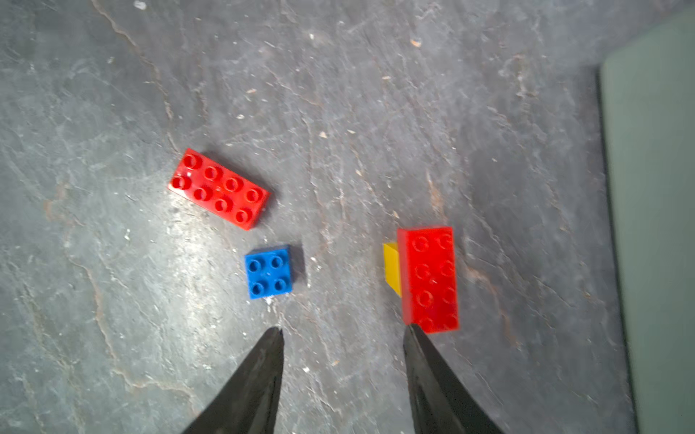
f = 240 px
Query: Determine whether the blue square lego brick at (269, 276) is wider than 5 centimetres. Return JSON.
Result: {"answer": false}
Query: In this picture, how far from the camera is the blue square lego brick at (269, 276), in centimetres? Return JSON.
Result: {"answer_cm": 18.3}
